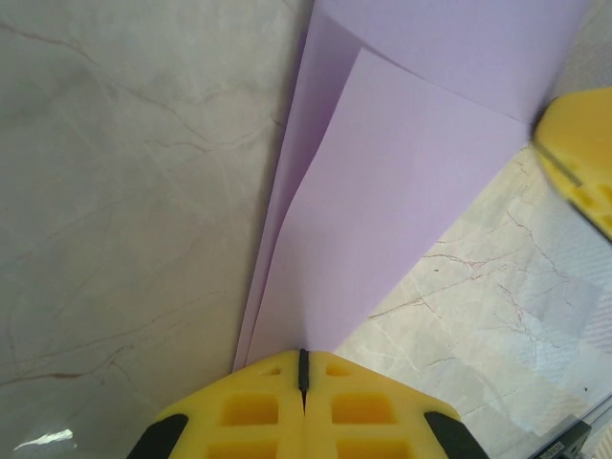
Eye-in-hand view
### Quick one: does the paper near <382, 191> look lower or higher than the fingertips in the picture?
higher

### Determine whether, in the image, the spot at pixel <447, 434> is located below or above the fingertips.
below

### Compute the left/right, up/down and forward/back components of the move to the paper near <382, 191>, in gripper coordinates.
right 0.7 inches, up 1.6 inches, forward 0.7 inches

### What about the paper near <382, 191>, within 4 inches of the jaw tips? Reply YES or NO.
YES

